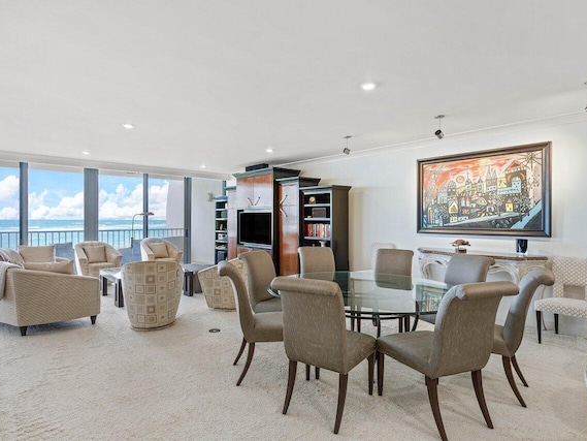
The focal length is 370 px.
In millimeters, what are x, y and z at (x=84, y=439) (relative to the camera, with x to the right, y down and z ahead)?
(-1180, 1232, 2070)

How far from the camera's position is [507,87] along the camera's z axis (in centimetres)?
320

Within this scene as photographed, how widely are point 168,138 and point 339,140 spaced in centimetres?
240

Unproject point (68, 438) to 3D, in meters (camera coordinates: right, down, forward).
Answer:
(-1.27, 1.23, 2.08)

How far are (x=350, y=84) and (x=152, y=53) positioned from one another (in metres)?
1.55

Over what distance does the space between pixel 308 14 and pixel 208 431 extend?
2432mm

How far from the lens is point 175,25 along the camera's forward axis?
214 cm

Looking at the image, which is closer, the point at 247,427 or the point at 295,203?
the point at 247,427

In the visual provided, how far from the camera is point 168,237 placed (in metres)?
9.38

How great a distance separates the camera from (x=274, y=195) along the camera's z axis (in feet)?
22.0

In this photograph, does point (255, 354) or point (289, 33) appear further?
point (255, 354)

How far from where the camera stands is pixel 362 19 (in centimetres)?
211

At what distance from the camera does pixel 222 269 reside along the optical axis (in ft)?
9.36

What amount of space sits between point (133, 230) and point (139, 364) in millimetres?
5419

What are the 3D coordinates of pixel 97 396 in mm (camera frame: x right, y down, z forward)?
(-1376, 1230, 2581)

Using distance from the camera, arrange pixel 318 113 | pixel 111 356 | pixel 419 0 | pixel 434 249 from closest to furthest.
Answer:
pixel 419 0
pixel 111 356
pixel 318 113
pixel 434 249

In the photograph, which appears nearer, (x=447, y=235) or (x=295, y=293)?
(x=295, y=293)

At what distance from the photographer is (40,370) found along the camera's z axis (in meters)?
3.00

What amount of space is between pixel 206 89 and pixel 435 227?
3588 millimetres

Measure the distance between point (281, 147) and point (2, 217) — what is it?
18.4 feet

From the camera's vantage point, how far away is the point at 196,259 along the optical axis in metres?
9.55

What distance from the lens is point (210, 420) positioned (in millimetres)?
2296

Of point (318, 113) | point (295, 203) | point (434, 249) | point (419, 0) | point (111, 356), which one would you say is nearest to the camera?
point (419, 0)
